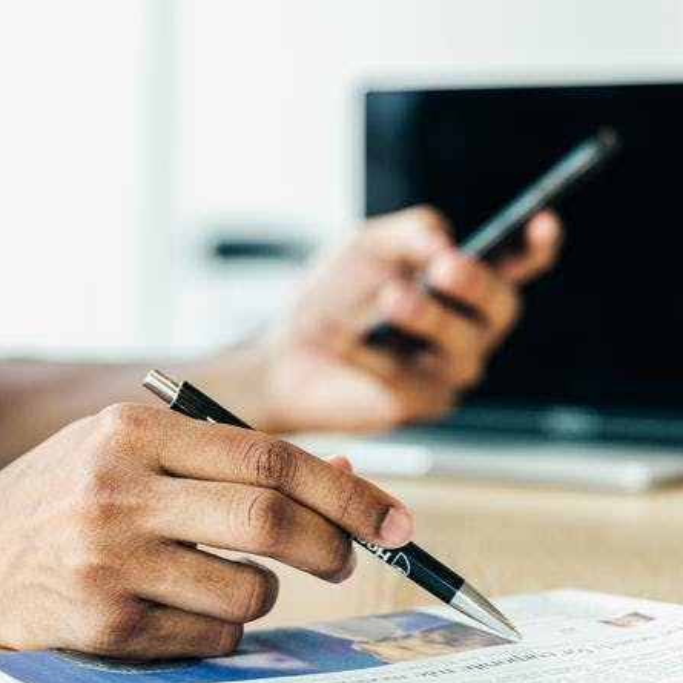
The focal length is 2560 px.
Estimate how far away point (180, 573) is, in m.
0.826
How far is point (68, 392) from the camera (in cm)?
130.2
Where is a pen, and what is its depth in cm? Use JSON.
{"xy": [392, 557], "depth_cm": 84.7}
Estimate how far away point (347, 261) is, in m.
1.253
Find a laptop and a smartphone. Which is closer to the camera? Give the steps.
Laptop: pixel (614, 273), depth ≈ 138.5 cm
Smartphone: pixel (513, 223), depth ≈ 119.0 cm
Comparison: 119.0 < 138.5
Closer to the camera: smartphone
